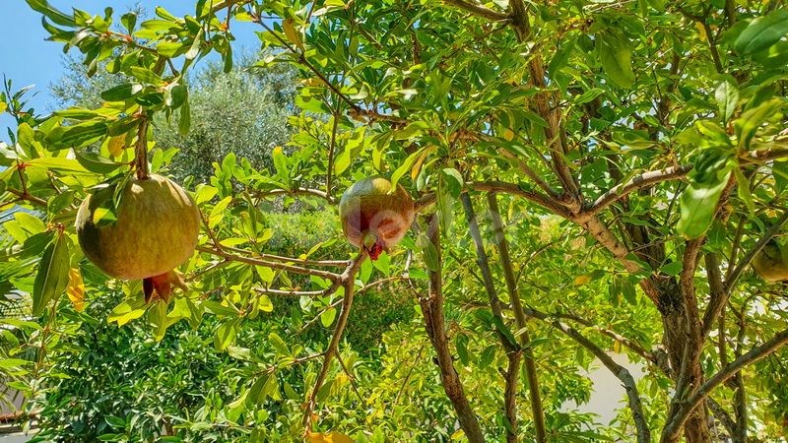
how wide the small unripe fruit at pixel (375, 215) is?
1. 7.3 cm
2. 30.9 cm
3. 15.0 cm

1

The green leaf at pixel (51, 275) less wide than 1 cm?
1. No
2. Yes

1

Edge to edge, how wide is the ripe pomegranate fruit at pixel (142, 232)?
1. 3.9 cm
2. 18.6 cm
3. 8.5 cm

3

How far does the camera sit from the ripe pomegranate fruit at pixel (142, 232)?
1. 31.3 cm
2. 60.2 cm

2

distance camera the small unripe fruit at pixel (375, 215)
1. 75.8 cm
2. 114.4 cm

1

I'm curious how long the green leaf at pixel (51, 275) is.
1. 2.7 cm
2. 4.0 cm
3. 6.0 cm

3

